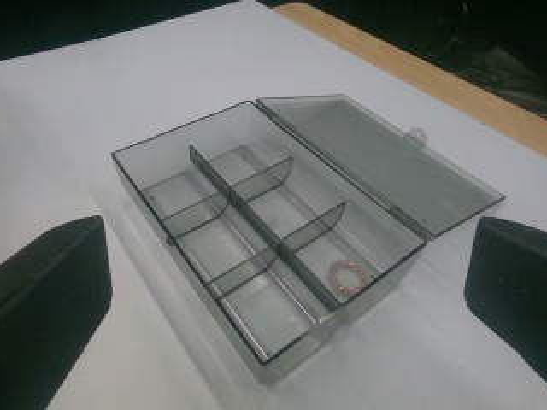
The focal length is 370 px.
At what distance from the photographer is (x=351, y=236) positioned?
0.275 m

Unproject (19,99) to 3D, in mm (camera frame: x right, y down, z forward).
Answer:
(-270, -112, 374)

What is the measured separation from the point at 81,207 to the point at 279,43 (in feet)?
1.122

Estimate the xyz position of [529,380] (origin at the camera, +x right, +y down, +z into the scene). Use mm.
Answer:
(144, 100, 221)

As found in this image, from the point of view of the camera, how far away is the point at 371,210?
25.1 cm

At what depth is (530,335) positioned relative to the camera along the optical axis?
0.077 meters

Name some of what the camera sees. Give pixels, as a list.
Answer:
- bead ring (351, 275)

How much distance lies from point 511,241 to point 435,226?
0.224m

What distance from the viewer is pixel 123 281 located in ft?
0.794

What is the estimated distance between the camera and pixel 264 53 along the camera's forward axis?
0.472m

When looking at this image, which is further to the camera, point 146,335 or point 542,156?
point 542,156

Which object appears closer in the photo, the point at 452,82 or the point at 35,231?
the point at 35,231

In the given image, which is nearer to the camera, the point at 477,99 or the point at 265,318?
the point at 265,318

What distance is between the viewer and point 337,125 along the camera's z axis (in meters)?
0.366

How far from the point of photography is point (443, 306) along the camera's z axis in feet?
0.816

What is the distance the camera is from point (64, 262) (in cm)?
6.6

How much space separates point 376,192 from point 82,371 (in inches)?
8.21

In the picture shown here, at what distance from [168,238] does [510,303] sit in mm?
174
